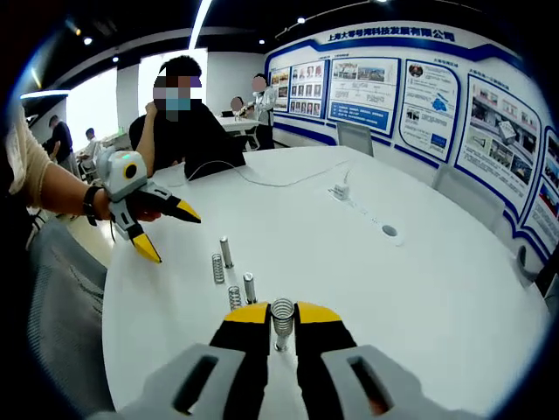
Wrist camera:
The scene depth at the spot at pixel (181, 318) is 195 millimetres.
The scene depth at the person at (188, 131) is 673 millimetres.
The distance of the spot at pixel (141, 299) from the person at (188, 131) is about 716 millimetres.
From the viewpoint of this photo, the spot at pixel (171, 224) is 359 millimetres away.
The z-distance from the camera to the spot at pixel (266, 173) is 609 millimetres.
The depth of the spot at pixel (340, 121) is 2394 millimetres.
